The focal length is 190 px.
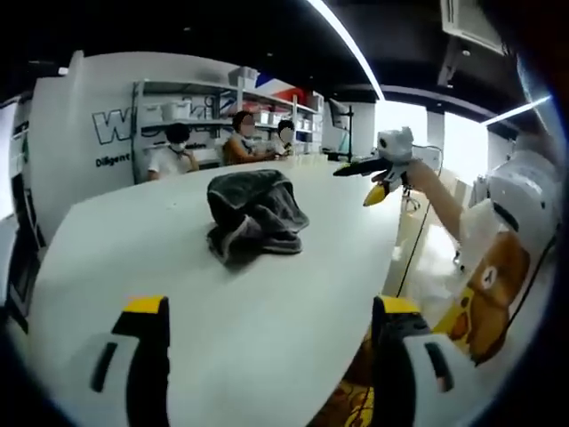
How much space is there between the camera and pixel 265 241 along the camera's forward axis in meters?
0.35

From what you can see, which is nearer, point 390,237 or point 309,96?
point 390,237

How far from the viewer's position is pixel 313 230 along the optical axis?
44.7cm

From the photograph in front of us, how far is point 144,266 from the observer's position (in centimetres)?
27.5

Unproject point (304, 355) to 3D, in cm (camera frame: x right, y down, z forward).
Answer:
(2.5, 15.5, 16.0)

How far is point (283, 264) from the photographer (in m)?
0.32

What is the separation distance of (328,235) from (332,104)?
2.24 m

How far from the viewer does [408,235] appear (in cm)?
224.2

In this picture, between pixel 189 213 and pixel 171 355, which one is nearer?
pixel 171 355

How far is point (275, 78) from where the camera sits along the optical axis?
3.87m

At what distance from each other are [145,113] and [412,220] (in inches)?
178.14

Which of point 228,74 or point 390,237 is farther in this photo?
point 228,74

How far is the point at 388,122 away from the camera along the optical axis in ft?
16.10

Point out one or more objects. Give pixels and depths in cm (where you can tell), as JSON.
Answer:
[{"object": "white worktop", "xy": [222, 294], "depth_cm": 24.5}, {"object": "grey towel", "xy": [253, 213]}]

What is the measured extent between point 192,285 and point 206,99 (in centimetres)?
328.1

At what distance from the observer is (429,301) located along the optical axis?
1.10 meters

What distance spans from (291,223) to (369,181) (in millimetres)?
927

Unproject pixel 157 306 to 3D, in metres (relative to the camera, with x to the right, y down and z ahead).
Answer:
(-0.075, 0.057, 0.085)
